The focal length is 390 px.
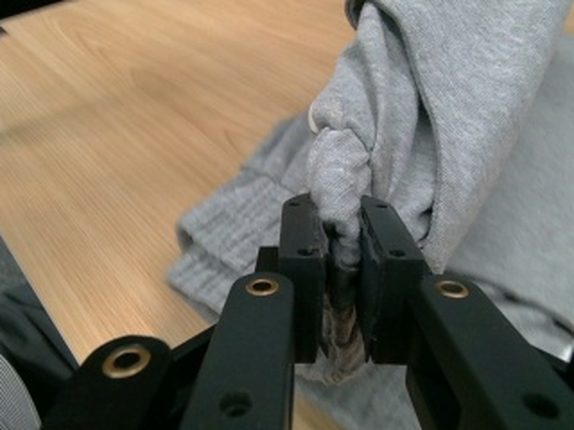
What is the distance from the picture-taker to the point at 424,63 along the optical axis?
15.0 cm

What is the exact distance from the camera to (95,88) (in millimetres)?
313

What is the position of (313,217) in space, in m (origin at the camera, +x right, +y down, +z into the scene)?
(0.006, 0.001, 0.096)

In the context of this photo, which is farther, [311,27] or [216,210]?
[311,27]

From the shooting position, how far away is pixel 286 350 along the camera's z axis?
0.187ft

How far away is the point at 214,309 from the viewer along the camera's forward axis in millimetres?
175

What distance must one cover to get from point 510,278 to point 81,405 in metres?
0.18

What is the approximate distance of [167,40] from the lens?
14.33 inches

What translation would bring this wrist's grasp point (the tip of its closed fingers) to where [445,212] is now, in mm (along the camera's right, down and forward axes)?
(38, -7, 13)

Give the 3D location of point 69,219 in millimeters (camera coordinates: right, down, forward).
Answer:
(-121, 2, 221)

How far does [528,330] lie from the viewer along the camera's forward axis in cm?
16.1

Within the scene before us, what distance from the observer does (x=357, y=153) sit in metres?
0.12

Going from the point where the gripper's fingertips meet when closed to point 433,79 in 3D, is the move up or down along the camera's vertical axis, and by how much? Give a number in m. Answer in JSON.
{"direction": "up", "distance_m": 0.059}

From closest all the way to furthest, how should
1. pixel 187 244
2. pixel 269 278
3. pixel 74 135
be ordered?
pixel 269 278 < pixel 187 244 < pixel 74 135

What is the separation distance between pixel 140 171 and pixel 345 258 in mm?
186

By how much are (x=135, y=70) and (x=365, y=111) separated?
0.26 metres

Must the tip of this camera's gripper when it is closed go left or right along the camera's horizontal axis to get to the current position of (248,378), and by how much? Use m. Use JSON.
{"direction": "left", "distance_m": 0.018}

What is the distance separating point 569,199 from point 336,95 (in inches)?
6.27

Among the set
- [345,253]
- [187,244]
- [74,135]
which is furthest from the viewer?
[74,135]

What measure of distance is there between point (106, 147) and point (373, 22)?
0.627 feet

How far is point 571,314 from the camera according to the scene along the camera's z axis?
16.4 centimetres

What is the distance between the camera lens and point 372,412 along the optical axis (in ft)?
0.45

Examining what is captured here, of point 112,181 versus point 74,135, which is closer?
point 112,181

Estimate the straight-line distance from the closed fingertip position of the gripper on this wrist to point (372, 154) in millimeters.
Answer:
31

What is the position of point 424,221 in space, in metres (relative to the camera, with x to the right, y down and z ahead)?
(0.048, 0.002, 0.134)

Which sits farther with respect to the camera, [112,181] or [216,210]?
[112,181]

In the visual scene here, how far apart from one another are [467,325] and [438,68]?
12.3 centimetres
